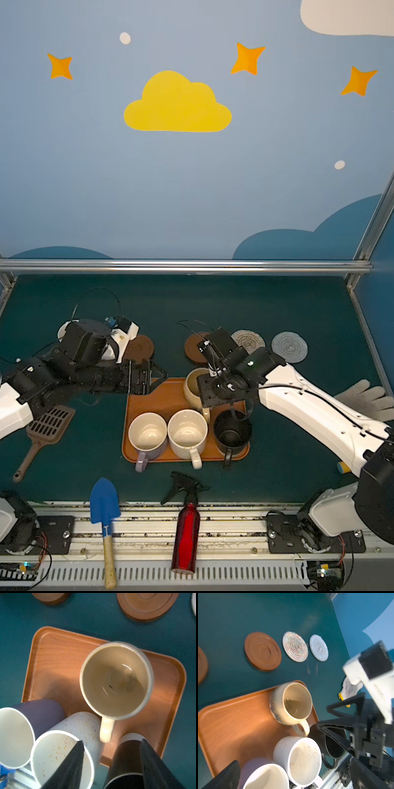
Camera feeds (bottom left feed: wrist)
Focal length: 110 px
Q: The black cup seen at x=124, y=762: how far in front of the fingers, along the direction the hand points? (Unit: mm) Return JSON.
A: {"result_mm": 17}
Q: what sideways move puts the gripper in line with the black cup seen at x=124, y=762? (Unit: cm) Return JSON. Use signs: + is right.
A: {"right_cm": 2.0}
